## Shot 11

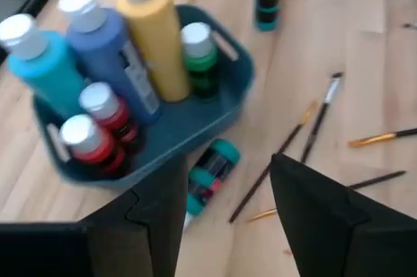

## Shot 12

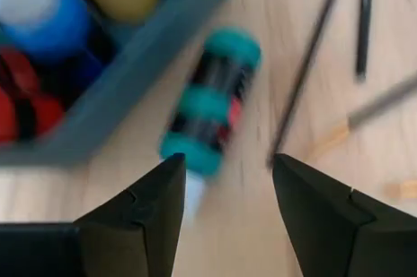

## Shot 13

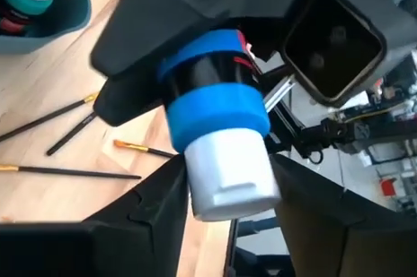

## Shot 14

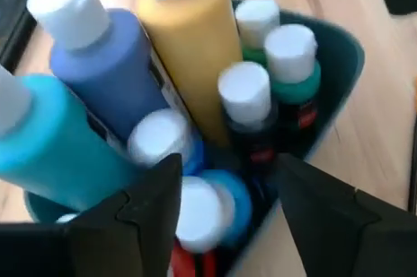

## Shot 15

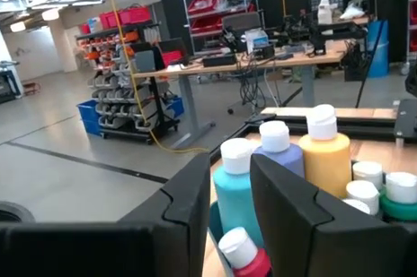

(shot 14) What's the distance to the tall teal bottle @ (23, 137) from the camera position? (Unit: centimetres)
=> 11.7 cm
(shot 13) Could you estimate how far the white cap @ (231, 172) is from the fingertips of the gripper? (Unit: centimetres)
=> 2.3 cm
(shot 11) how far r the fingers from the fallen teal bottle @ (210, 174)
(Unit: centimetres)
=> 17.0 cm
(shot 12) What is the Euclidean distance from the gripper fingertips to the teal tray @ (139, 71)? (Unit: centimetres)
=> 7.5 cm
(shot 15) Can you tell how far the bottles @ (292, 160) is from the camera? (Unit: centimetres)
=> 26.8 cm
